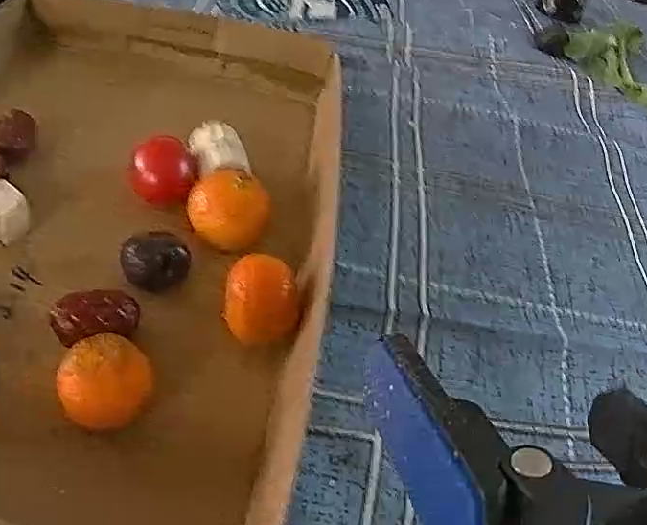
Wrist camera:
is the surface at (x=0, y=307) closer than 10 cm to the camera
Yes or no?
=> No.
